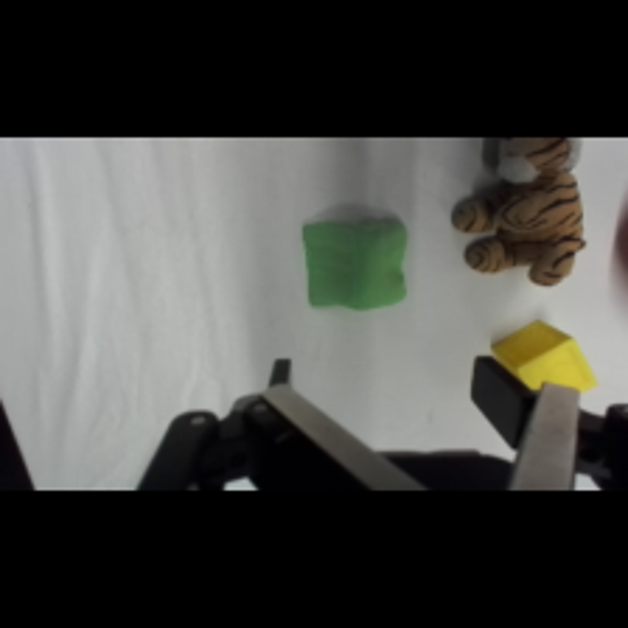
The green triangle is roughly 0.09 m across.
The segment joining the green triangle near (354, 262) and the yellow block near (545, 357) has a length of 0.19 m.
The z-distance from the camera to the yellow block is 0.30 m.
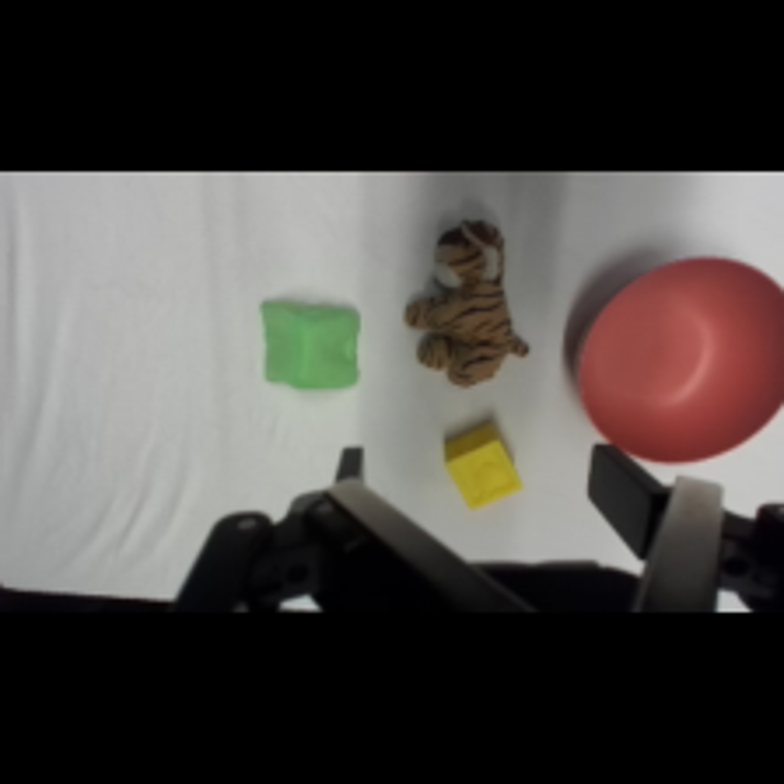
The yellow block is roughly 0.06 m across.
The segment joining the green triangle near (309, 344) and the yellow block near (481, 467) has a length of 0.19 m.
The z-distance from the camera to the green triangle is 0.38 m.
